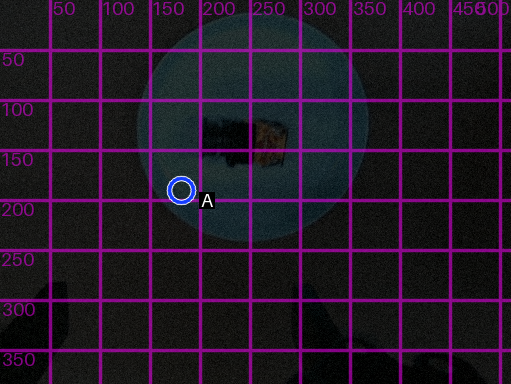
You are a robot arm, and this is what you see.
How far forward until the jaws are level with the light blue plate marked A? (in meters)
Roughly 0.170 meters
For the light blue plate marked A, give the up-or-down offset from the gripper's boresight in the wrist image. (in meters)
Up by 0.021 meters
